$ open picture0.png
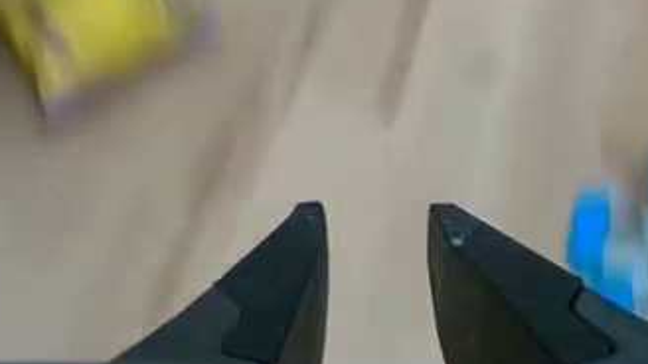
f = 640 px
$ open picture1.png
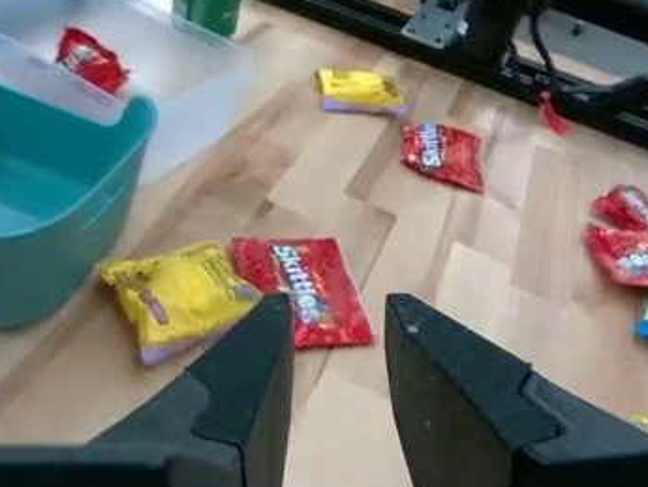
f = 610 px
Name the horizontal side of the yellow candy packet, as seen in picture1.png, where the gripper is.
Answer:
right
